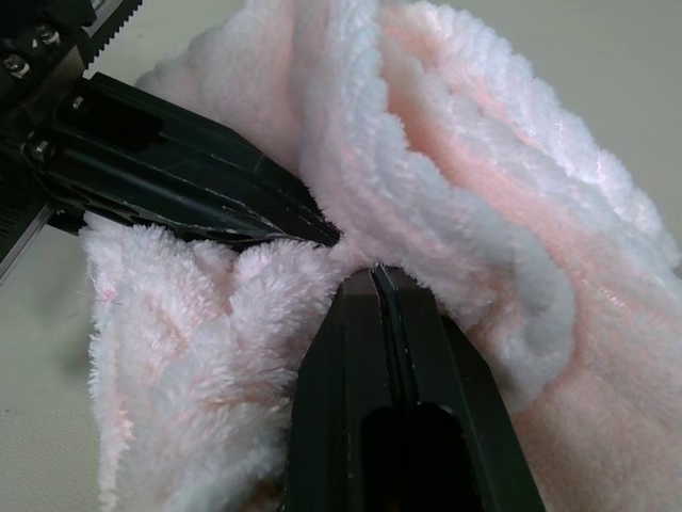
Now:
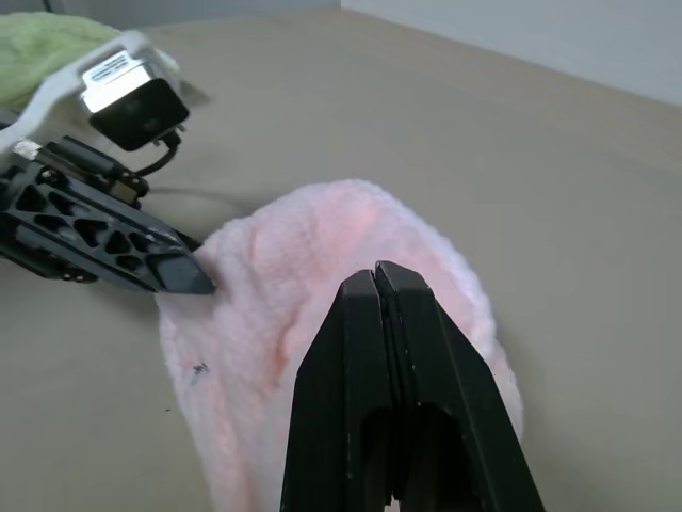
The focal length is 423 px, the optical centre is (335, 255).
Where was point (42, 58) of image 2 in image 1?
out of view
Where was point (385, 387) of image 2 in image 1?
on the gripper
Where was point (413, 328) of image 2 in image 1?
on the gripper
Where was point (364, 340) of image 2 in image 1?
on the gripper
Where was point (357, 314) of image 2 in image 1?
on the gripper
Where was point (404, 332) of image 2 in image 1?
on the gripper
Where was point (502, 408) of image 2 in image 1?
on the gripper
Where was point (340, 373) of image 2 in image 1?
on the gripper
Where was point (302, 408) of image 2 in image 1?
on the gripper
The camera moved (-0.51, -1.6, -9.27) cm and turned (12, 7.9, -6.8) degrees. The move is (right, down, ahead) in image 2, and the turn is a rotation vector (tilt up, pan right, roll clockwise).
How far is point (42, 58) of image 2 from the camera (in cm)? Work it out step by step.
Match in image 1: out of view, so can't triangulate
Depth ≈ 37.8 cm
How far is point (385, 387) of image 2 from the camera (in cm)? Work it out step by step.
Match in image 1: it moves with the camera, so can't triangulate
Depth ≈ 6.0 cm
